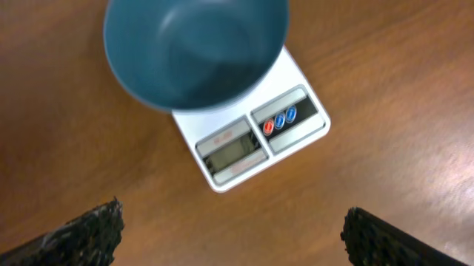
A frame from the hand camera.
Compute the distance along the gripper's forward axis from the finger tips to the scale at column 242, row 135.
roughly 0.175 m
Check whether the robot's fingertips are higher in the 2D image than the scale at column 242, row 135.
no
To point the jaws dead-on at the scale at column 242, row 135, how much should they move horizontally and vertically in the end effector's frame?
right by 0.006 m and down by 0.051 m
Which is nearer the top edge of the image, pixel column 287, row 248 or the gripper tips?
the gripper tips
